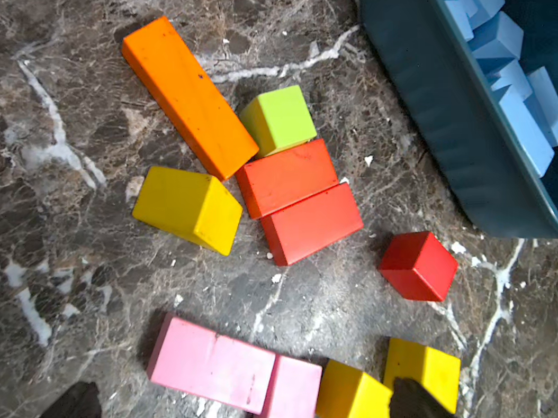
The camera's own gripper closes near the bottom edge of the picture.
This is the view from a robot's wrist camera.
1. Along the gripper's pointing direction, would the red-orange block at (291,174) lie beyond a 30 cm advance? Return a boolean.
False
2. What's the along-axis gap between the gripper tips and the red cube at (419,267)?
About 11.0 cm
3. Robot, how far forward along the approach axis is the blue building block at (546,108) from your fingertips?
About 21.4 cm
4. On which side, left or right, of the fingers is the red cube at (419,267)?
Right
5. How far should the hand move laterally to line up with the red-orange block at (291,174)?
Right by 3.1 cm
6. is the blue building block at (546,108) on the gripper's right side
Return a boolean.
True
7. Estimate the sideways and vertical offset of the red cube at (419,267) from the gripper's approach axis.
Right by 10.9 cm, down by 4.6 cm
